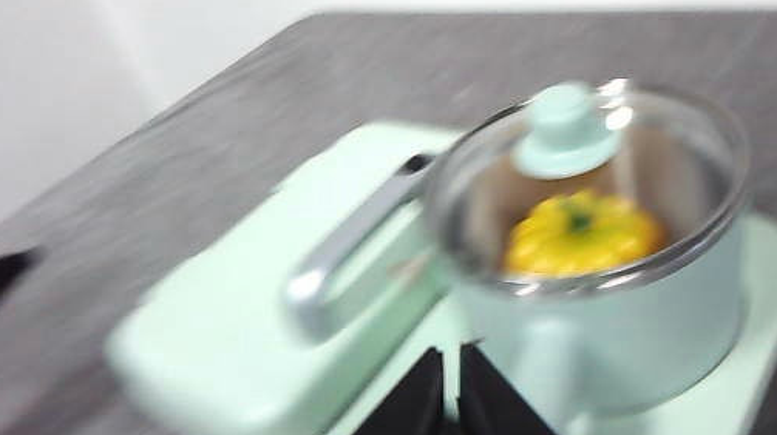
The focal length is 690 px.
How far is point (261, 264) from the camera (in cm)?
44.8
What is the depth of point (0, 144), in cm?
136.0
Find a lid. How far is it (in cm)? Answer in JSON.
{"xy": [660, 147], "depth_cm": 36.6}
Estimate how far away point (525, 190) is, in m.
0.395
